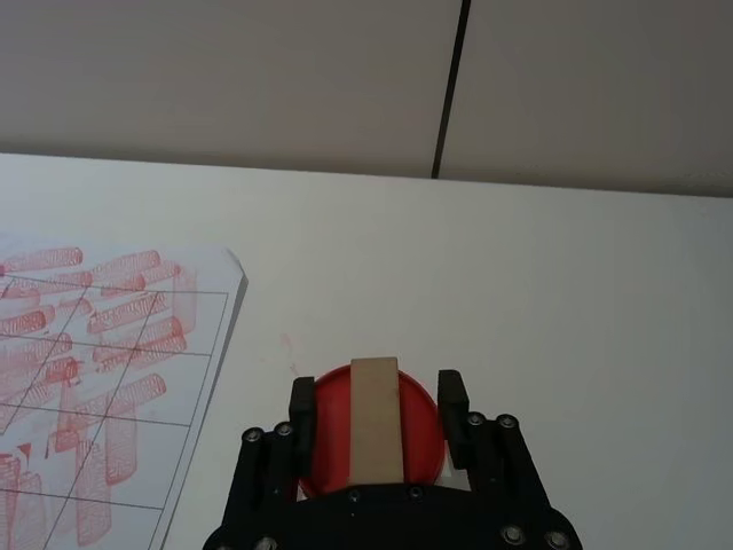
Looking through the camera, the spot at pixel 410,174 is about 31.1 cm away.
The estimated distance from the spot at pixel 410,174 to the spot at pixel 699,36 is 16.9 cm.
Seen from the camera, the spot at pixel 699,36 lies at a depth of 22.4 cm.
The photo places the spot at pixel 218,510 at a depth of 18.1 cm.
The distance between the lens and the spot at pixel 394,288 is 24.3 cm.
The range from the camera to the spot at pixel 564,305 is 24.1 cm.
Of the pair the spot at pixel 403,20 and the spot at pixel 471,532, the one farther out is the spot at pixel 403,20.
